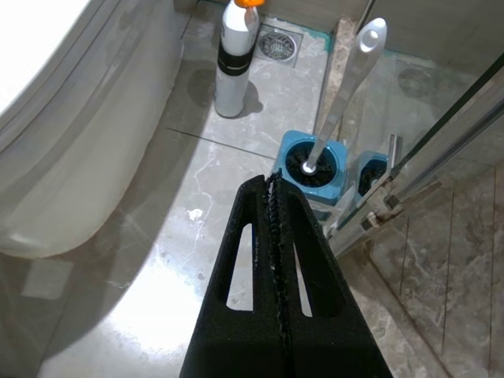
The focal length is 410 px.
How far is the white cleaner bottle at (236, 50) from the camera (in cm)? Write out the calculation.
Physical size ≈ 5.6 cm
Opposite edges: (219, 47), (253, 54)
Apparent size = √((253 - 219)² + (54 - 47)²) = 35 px
Depth = focal length × physical size / apparent size = 410 × 5.6 / 35 = 65.6 cm
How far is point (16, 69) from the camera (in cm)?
31.5
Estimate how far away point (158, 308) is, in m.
0.68
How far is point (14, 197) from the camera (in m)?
0.40
